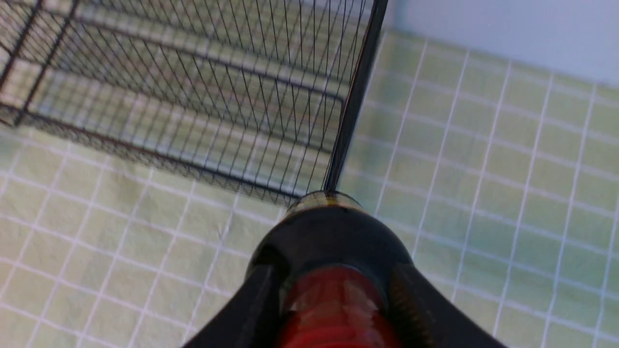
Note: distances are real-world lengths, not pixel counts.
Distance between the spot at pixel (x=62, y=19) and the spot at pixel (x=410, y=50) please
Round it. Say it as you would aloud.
forty-two centimetres
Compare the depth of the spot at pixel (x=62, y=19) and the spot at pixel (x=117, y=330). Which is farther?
the spot at pixel (x=62, y=19)
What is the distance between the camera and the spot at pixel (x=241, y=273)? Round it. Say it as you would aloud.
forty-six centimetres
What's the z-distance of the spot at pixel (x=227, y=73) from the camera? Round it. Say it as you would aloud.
fifty-one centimetres
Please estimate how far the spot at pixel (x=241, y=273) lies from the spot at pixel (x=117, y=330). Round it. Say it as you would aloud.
thirteen centimetres
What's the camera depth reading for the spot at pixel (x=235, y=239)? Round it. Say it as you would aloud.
forty-six centimetres
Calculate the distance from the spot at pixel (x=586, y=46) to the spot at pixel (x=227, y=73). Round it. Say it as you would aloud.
thirty-nine centimetres
